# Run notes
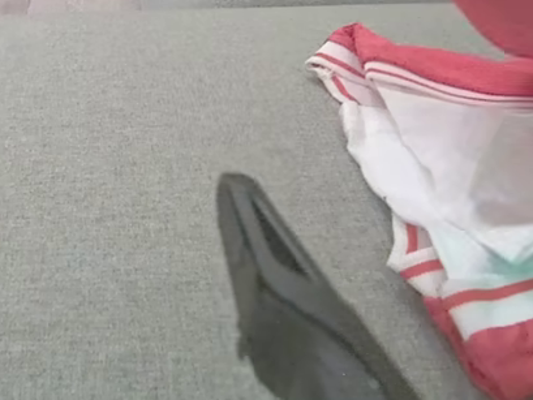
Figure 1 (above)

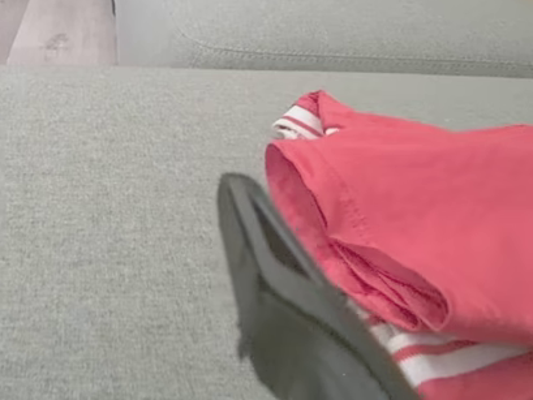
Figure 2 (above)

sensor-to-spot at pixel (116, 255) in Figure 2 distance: 25.9 centimeters
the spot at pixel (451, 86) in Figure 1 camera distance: 30.3 centimeters
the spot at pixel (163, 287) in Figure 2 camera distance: 25.0 centimeters
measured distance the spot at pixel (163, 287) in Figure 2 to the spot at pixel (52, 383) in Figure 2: 6.1 centimeters
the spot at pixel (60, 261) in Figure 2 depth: 24.9 centimeters
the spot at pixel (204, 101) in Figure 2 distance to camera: 41.0 centimeters
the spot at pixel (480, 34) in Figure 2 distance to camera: 76.3 centimeters
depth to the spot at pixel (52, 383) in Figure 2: 20.3 centimeters
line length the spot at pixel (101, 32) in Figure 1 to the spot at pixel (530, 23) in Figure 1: 24.4 centimeters
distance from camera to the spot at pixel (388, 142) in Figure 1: 28.8 centimeters
